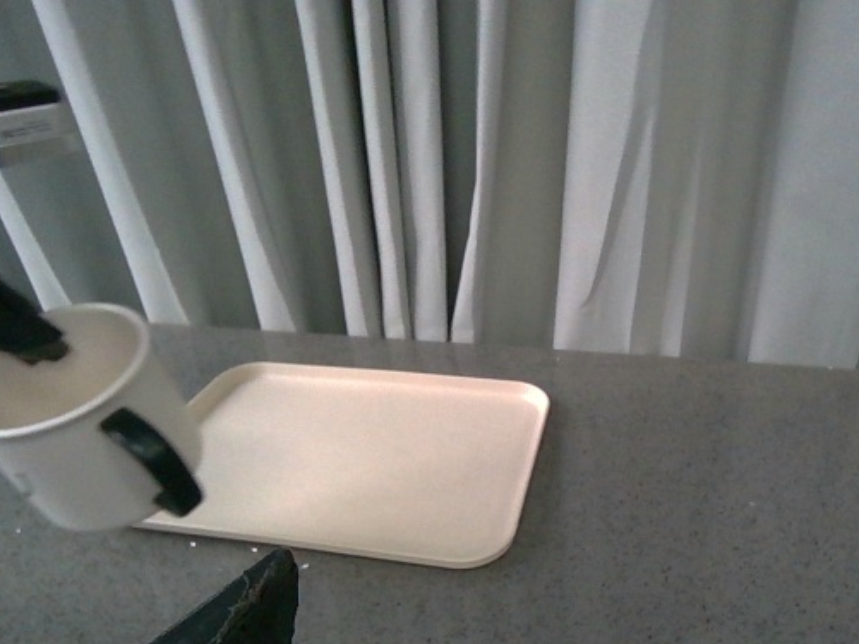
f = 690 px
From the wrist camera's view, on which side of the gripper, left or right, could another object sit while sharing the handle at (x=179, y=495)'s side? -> Left.
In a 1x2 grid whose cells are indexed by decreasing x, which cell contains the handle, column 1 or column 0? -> Column 1.
